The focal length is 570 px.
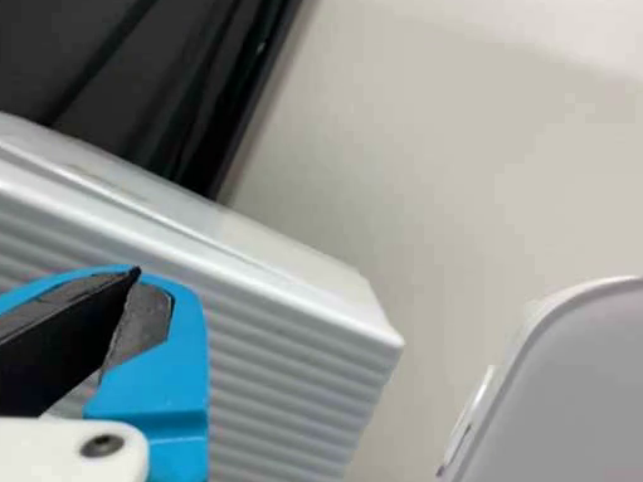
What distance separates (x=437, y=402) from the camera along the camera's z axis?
30.43 inches

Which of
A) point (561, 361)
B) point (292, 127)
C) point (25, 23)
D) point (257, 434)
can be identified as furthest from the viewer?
point (292, 127)

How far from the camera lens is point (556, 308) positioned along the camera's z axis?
0.166 m

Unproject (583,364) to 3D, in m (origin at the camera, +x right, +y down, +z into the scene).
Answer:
(0.073, 0.034, 0.161)

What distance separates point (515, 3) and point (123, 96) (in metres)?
0.566

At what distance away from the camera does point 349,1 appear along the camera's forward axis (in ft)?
2.964

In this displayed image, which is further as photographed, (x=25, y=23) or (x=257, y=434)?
(x=25, y=23)

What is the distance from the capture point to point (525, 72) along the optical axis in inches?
30.32

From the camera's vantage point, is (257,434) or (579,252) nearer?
(257,434)

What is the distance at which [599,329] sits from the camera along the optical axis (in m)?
0.161

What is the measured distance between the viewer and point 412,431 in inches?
30.79

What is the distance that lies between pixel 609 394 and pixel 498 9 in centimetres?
75.1

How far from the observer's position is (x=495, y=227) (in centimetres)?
76.4

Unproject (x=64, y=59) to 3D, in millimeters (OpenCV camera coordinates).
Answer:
(-325, -230, 714)

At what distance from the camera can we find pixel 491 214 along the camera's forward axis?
30.24 inches

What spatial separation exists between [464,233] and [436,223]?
0.043m

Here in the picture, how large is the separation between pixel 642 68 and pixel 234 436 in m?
0.686

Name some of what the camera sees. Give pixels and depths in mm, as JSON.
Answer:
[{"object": "ribbed door", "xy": [278, 408], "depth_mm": 275}]
